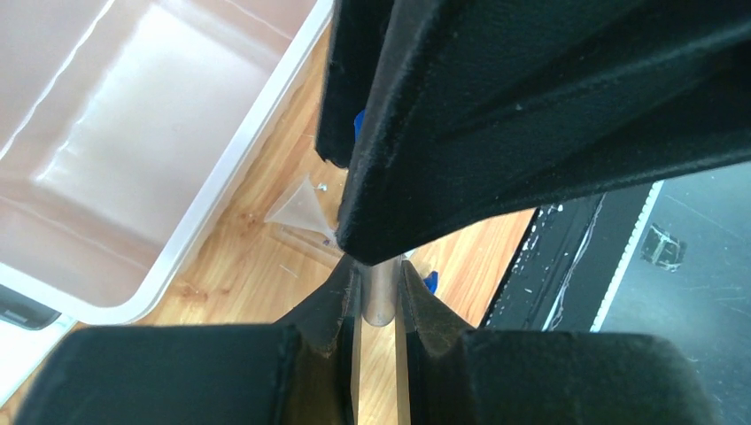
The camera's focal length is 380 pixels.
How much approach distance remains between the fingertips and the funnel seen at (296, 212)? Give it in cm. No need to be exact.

15

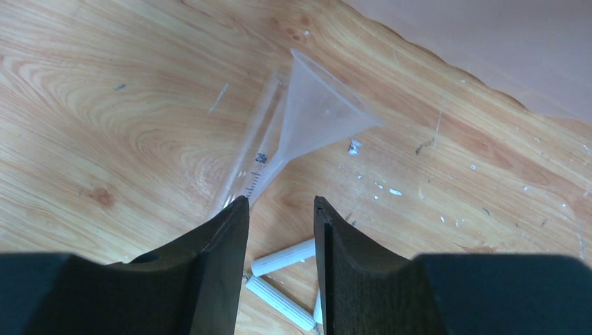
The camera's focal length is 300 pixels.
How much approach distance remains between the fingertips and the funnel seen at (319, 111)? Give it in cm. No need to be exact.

7

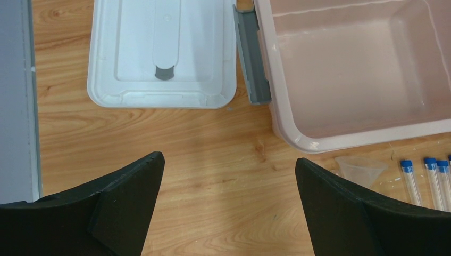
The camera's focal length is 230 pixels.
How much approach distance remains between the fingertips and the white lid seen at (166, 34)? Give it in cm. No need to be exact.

26

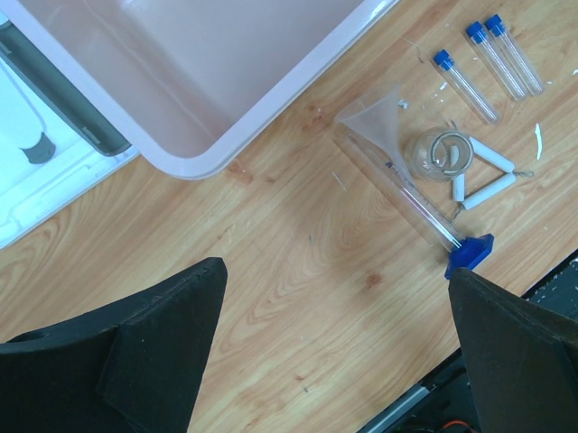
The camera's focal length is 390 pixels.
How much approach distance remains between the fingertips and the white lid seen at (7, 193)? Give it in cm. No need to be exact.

17

